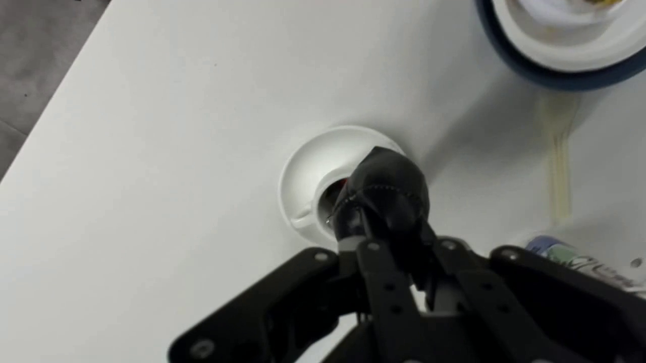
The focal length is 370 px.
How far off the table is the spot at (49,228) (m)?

~0.000 meters

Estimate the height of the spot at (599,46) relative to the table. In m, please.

~0.047 meters

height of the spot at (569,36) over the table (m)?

~0.039 meters

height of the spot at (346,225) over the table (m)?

~0.166 meters

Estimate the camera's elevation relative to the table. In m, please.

~0.309 meters

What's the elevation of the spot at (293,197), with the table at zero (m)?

~0.018 meters

